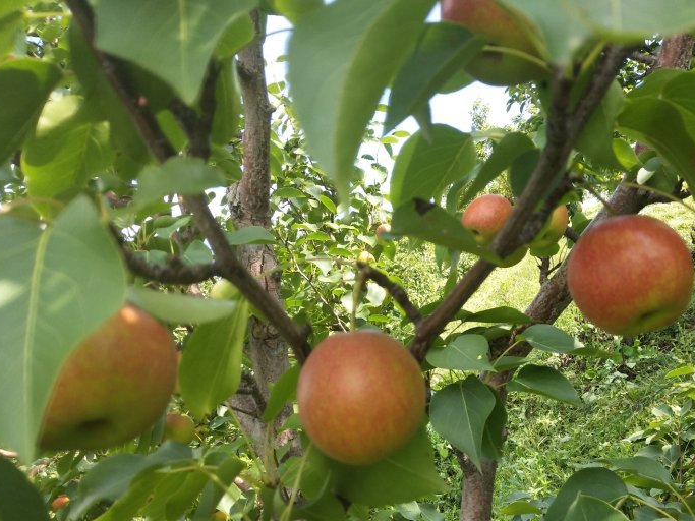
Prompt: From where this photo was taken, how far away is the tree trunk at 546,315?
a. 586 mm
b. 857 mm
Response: b

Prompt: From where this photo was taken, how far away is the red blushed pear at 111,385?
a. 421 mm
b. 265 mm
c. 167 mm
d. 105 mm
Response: a

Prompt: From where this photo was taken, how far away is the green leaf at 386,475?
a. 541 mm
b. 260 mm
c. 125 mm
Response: a

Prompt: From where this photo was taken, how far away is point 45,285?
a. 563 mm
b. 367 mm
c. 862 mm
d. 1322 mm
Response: b

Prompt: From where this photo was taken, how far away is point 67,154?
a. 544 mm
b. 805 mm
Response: a

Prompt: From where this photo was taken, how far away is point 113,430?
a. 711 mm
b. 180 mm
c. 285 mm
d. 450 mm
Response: d

